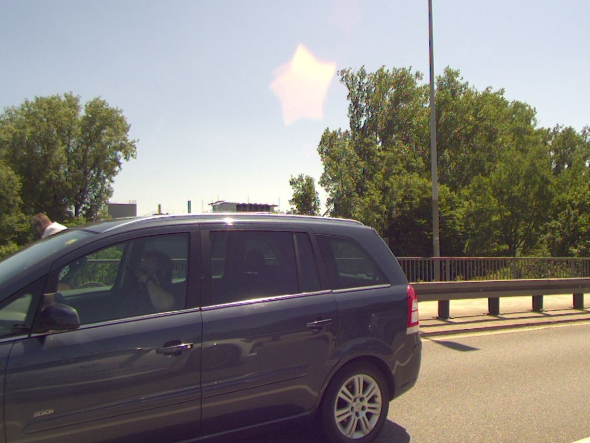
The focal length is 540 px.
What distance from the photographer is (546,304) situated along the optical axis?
37.7ft

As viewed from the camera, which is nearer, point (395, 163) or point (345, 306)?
point (345, 306)

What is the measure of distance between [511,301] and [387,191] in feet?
127

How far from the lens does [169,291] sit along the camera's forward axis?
463 centimetres

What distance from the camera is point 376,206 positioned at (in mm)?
50416

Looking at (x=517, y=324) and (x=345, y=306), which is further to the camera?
(x=517, y=324)

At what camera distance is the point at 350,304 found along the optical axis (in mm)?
3788

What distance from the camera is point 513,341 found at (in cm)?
796

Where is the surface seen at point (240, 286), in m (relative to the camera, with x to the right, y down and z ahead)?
(-0.37, 0.41, 3.56)

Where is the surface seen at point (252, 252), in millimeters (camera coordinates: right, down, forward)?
(-282, 199, 3526)

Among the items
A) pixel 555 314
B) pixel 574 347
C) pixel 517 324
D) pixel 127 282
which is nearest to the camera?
pixel 127 282

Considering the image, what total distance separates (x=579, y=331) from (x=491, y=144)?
61.3 m

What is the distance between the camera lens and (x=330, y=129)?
7336cm

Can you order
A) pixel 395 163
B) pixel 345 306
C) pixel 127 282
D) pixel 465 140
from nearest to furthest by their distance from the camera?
pixel 127 282, pixel 345 306, pixel 395 163, pixel 465 140

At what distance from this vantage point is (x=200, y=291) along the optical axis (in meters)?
3.64

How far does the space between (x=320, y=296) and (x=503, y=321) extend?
669cm

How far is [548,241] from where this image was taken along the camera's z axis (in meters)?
39.6

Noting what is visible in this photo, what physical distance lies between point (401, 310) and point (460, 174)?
58424 mm

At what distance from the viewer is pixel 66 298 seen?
2.80 metres

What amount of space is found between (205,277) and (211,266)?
0.19m

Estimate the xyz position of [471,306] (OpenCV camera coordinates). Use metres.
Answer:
(3.55, 1.65, 10.92)

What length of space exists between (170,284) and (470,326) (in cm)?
599

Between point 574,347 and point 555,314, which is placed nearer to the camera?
point 574,347
